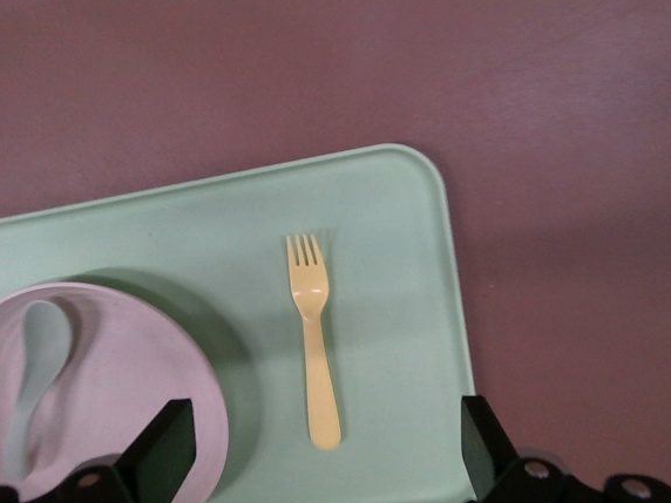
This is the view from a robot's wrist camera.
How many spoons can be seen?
One spoon.

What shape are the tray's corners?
The tray's visible corner is rounded.

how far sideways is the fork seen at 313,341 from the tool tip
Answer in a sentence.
The TCP must translate sideways to align with the fork seen at 313,341, by 18 mm to the left.

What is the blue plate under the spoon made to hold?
The plate is pink, not blue.

